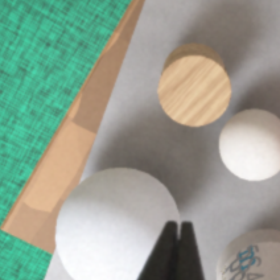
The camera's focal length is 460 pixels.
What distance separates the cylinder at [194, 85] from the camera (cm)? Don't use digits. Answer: twenty-three centimetres
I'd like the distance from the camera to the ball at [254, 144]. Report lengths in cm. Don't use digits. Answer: twenty-three centimetres
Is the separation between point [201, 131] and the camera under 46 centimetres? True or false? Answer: true
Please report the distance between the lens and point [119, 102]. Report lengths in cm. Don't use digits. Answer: twenty-seven centimetres
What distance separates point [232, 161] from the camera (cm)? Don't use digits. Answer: twenty-four centimetres
